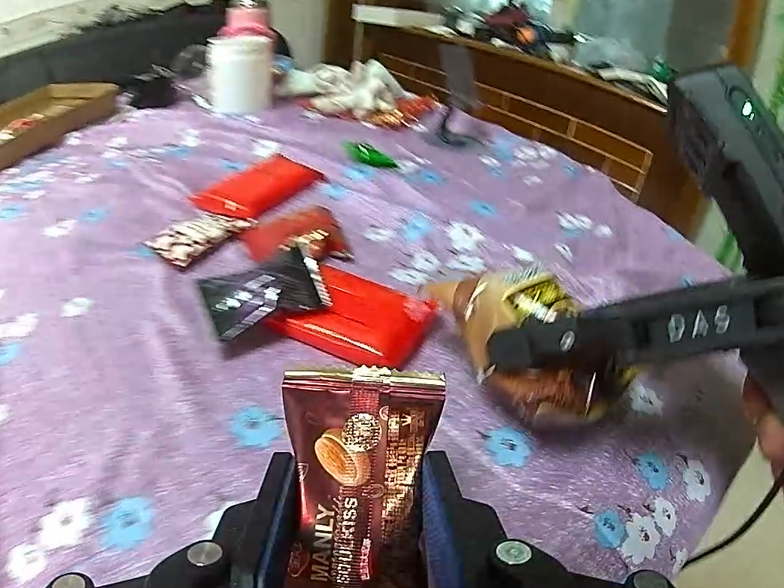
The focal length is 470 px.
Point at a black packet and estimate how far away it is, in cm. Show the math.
Location: (260, 300)
Opposite edges: (207, 315), (318, 272)
Apparent size = sqrt((318 - 207)**2 + (315 - 272)**2) = 119 px
Physical size ~ 6.2 cm
Depth = focal length * physical size / apparent size = 470 * 6.2 / 119 = 24.5 cm
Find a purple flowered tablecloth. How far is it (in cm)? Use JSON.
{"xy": [102, 394], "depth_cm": 20.4}
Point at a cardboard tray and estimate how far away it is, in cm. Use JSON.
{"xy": [12, 138], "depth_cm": 41.0}
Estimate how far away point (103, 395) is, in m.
0.204
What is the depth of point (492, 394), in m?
0.227
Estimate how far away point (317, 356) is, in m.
0.237
